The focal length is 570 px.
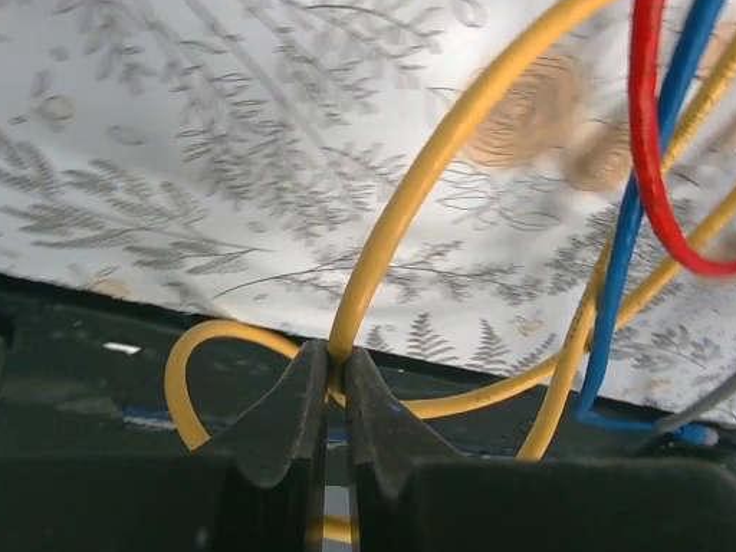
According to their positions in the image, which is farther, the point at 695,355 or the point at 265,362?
the point at 695,355

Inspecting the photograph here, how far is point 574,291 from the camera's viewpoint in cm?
23.8

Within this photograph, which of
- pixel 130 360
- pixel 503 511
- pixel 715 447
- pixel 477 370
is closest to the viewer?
pixel 503 511

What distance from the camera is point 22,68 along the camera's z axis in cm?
12.3

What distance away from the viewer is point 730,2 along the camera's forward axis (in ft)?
0.49

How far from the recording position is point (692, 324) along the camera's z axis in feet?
0.93

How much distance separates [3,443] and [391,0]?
0.24 meters

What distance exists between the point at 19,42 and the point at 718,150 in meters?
0.20

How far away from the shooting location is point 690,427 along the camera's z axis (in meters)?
0.41

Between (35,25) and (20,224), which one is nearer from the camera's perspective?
(35,25)

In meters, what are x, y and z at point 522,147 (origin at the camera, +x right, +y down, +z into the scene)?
(0.046, -0.039, 0.173)

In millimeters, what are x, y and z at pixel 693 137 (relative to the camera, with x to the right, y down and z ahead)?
(104, -44, 185)

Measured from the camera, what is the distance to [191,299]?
19.2 centimetres

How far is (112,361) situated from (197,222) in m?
0.08

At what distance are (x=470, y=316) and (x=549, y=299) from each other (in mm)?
34

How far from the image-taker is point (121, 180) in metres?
0.15

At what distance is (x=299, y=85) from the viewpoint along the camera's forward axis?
142mm

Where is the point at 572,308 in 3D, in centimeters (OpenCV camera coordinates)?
(8.9, 1.4, 24.8)

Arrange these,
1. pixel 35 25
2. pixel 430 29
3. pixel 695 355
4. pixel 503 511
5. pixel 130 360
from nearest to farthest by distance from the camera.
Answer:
pixel 503 511
pixel 35 25
pixel 430 29
pixel 130 360
pixel 695 355

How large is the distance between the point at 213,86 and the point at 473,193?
8.8cm

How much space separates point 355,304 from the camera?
0.13 meters

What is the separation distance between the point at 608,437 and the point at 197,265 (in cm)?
31.6
